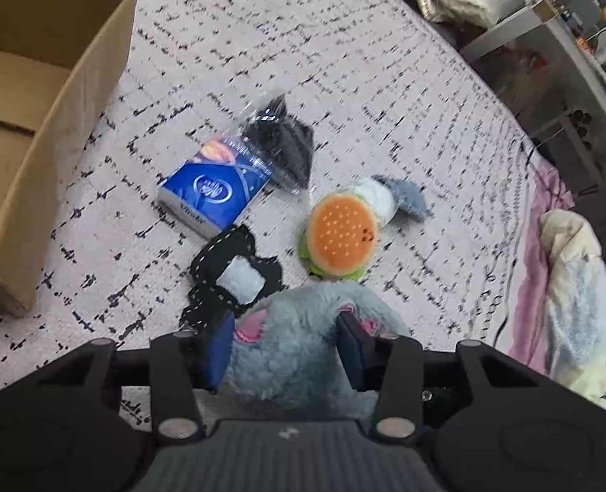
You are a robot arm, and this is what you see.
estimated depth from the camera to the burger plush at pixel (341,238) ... 9.4 inches
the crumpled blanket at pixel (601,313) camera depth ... 14.5 inches
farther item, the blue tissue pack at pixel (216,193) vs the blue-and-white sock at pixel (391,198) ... the blue-and-white sock
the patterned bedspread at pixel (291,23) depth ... 14.3 inches
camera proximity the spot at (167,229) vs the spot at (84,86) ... the spot at (84,86)
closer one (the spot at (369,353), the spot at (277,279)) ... the spot at (369,353)
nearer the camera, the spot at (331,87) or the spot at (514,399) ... the spot at (514,399)
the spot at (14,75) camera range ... 7.4 inches
